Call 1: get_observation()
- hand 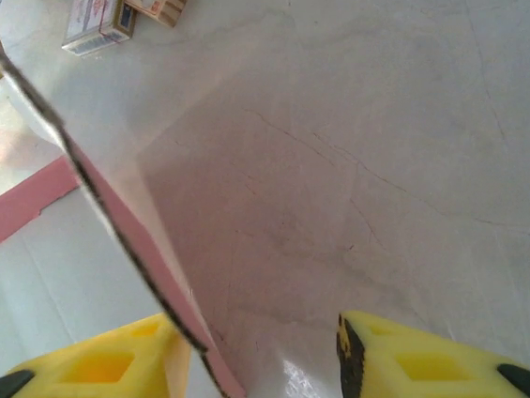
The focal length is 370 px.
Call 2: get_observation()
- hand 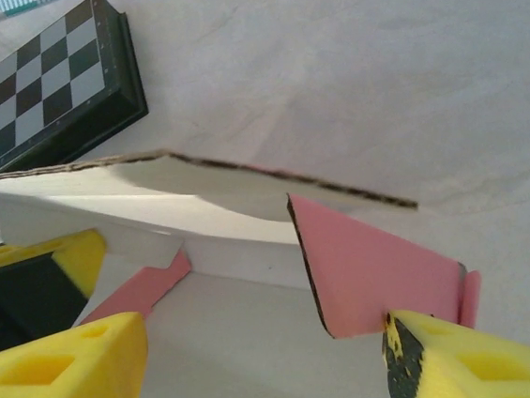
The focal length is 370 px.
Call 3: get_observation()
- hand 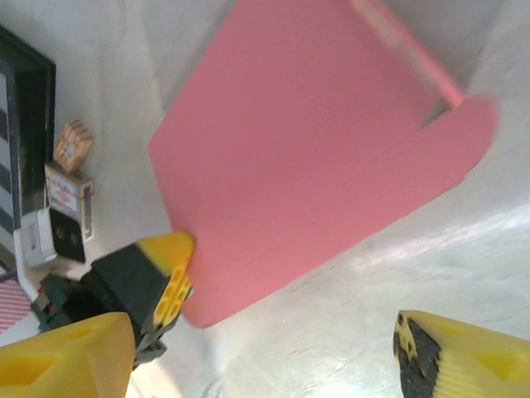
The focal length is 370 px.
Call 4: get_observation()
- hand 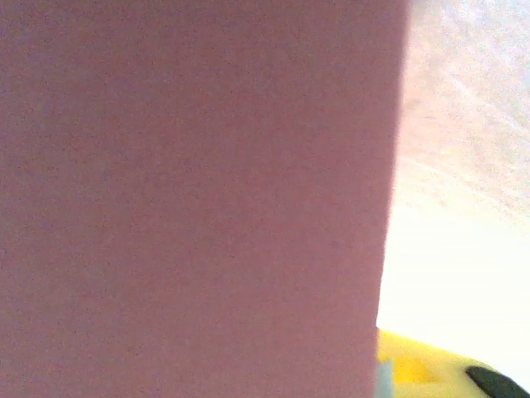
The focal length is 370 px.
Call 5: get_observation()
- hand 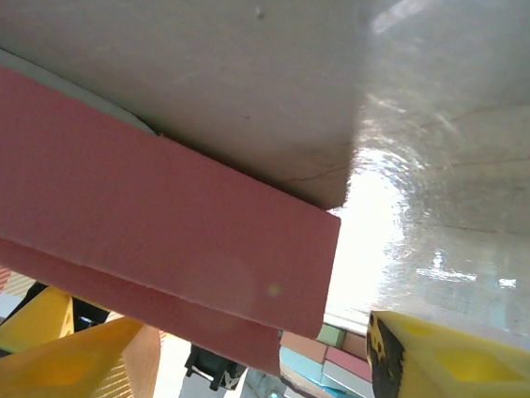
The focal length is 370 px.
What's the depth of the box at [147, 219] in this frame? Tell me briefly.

It's about 67 mm away.

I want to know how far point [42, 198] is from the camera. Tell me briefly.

62 mm from the camera.

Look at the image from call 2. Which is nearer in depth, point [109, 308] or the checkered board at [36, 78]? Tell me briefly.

Point [109, 308], it seems.

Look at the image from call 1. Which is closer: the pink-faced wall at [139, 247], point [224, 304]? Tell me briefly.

Point [224, 304], I think.

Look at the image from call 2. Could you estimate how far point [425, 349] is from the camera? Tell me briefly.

72 mm or so.

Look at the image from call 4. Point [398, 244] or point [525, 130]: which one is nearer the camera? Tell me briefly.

Point [525, 130] is the nearer one.

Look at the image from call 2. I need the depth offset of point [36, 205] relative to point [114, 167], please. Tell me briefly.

by 98 mm

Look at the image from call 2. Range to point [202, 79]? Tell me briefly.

360 mm.

